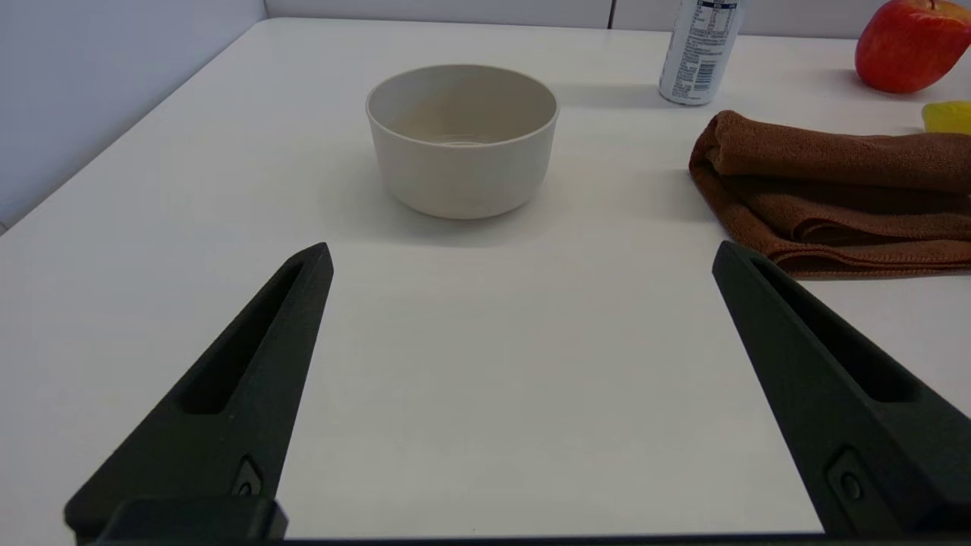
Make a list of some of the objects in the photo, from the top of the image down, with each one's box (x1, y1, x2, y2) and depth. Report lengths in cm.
- red apple: [855, 0, 971, 93], 42.5 cm
- silver can: [659, 0, 748, 105], 38.0 cm
- white bowl: [366, 64, 558, 219], 35.4 cm
- brown cloth: [689, 111, 971, 278], 28.1 cm

